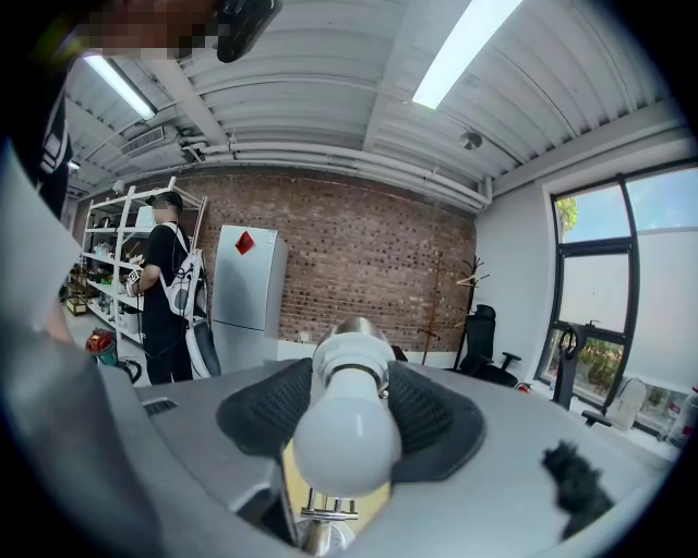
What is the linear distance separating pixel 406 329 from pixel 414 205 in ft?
5.577

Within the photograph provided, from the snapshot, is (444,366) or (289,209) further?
(444,366)

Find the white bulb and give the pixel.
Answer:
(347, 445)

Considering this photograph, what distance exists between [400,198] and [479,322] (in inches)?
72.73

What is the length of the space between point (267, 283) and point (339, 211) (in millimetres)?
1233

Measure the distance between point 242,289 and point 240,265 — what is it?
0.203 metres

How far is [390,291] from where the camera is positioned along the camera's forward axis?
204.4cm

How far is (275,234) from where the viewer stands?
4.176 feet

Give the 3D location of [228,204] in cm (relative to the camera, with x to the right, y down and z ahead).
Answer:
(-162.7, -99.4, 175.3)

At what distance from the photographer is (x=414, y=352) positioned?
6.931 ft

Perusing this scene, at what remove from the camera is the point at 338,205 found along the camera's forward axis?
1942 millimetres

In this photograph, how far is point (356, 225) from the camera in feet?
6.470

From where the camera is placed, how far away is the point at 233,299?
1223 mm

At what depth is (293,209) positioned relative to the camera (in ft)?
6.151

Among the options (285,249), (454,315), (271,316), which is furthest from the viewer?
(454,315)

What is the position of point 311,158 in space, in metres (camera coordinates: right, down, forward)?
(-0.469, -1.399, 1.615)

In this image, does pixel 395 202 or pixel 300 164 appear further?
pixel 395 202

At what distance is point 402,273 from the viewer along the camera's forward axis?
2.058m
